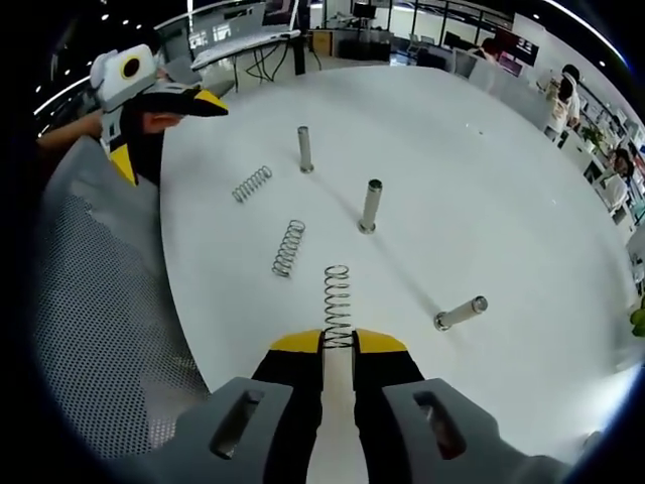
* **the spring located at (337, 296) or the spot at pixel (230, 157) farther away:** The spot at pixel (230, 157).
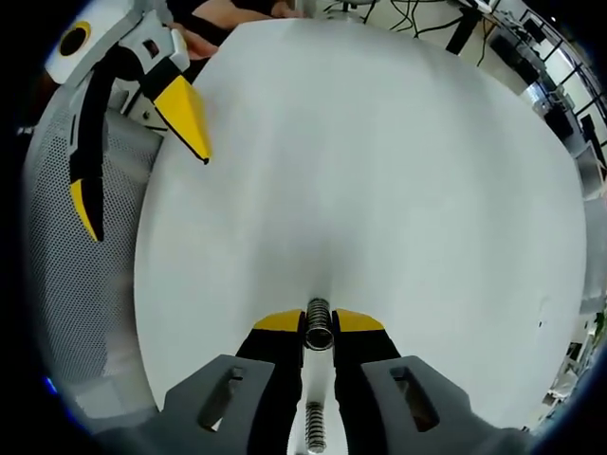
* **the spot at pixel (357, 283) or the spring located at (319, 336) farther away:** The spot at pixel (357, 283).
